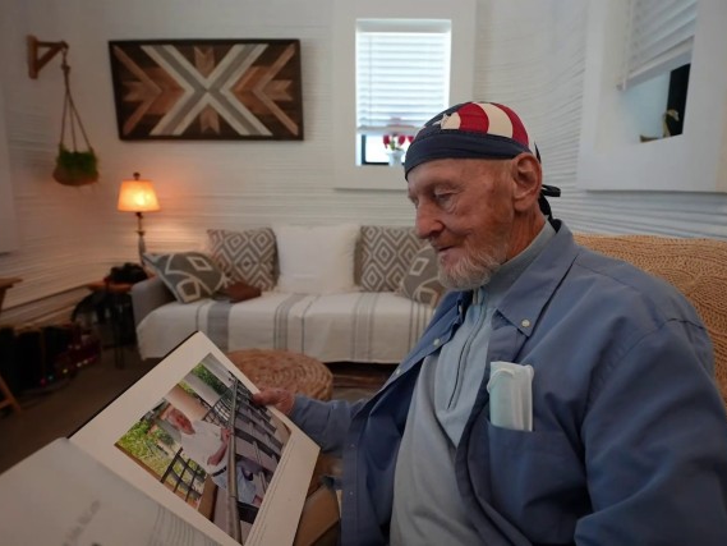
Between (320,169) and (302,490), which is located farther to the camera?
(320,169)

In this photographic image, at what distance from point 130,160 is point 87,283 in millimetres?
966

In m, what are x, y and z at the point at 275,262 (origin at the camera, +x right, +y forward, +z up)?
(-0.63, 3.02, 0.08)

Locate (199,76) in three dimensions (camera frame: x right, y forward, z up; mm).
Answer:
(-1151, 2999, 1411)

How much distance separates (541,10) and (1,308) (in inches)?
148

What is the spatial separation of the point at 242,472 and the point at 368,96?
9.20ft

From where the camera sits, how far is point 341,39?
2.82 metres

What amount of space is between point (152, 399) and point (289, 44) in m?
2.91

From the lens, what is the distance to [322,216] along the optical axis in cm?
315

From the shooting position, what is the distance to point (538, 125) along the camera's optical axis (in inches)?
103

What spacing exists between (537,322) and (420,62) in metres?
2.72

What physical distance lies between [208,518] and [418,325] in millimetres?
1829

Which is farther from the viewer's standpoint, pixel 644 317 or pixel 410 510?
pixel 410 510

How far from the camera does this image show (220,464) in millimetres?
650

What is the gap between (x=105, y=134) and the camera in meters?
3.20

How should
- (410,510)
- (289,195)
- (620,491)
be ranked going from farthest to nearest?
1. (289,195)
2. (410,510)
3. (620,491)

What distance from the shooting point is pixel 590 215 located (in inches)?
74.1

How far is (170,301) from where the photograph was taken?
2.64 m

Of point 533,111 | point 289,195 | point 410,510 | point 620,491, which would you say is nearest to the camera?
point 620,491

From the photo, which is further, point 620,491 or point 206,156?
point 206,156

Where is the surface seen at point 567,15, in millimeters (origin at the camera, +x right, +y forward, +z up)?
(1193, 2204, 1492)

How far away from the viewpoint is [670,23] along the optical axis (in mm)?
1320

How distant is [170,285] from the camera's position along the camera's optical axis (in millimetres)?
2547
